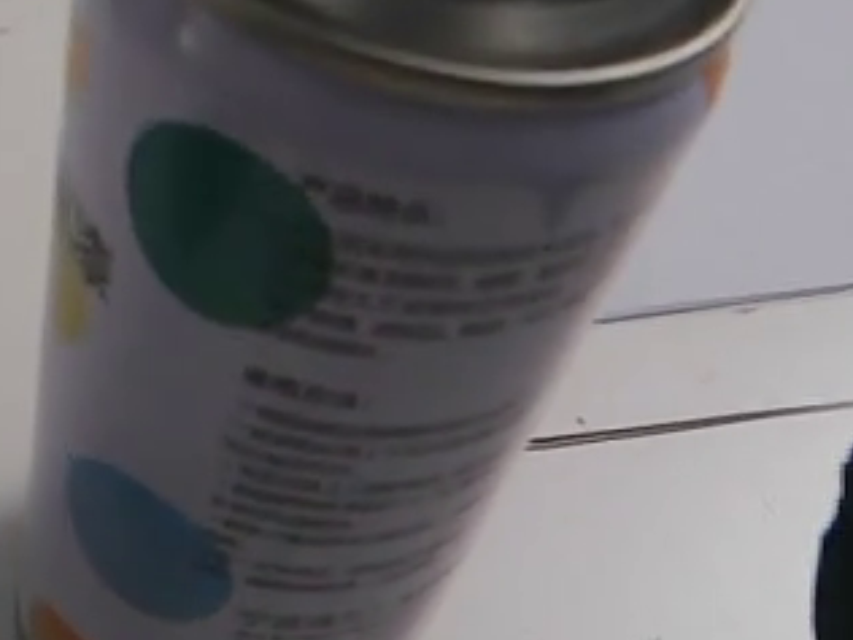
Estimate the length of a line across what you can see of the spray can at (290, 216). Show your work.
Actual size ~ 5.4 cm
Opposite edges: (58, 197), (626, 244)
Size in pixels = sqrt((626 - 58)**2 + (244 - 197)**2) = 570 px
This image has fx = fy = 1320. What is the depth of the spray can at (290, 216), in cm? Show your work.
Distance from the camera = focal length * actual size / size in pixels = 1320 * 5.4 / 570 = 12.5 cm
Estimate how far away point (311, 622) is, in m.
0.152
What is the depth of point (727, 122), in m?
0.325
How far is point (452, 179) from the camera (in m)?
0.104
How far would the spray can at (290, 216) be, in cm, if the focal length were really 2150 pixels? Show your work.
Distance from the camera = focal length * actual size / size in pixels = 2150 * 5.4 / 570 = 20.4 cm
